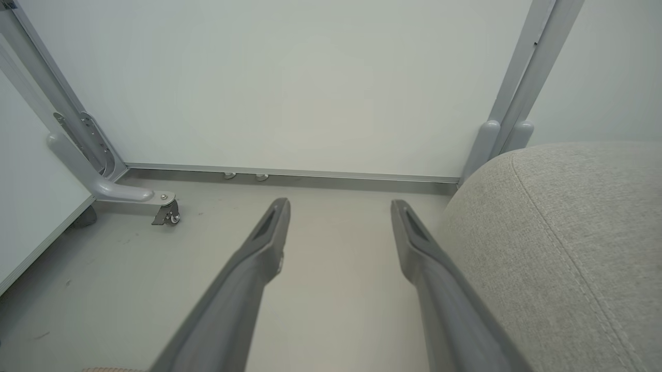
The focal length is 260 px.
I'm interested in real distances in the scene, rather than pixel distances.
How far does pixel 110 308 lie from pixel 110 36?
0.550m

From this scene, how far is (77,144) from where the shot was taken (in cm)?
61.0

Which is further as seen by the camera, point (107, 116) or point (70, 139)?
point (107, 116)

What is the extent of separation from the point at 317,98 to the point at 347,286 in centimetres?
39.5

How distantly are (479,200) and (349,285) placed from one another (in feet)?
1.052

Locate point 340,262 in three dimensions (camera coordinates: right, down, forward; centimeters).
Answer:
(2.0, 17.1, 55.5)

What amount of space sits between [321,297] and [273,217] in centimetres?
45.4

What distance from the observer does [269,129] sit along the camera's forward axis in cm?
60.2

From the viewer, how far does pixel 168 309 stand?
0.490 m

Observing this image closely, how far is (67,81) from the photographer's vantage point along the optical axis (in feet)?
1.847

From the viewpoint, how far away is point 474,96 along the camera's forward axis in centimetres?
50.1

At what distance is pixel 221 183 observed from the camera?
768 mm

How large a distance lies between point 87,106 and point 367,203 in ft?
2.466

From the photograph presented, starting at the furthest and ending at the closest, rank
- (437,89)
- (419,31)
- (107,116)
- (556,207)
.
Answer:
(107,116) > (437,89) > (419,31) > (556,207)

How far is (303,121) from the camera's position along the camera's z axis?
0.577m

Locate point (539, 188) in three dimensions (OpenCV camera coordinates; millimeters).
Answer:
(202, 4, 241)

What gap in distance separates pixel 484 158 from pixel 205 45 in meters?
0.636

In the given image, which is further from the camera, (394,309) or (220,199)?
(220,199)

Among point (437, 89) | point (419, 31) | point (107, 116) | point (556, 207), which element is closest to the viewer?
point (556, 207)

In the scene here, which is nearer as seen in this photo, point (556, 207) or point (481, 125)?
point (556, 207)

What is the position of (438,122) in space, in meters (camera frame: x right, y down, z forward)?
(0.231, -0.135, 0.544)

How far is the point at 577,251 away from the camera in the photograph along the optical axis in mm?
188

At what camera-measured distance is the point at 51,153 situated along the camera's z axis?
1.703 feet
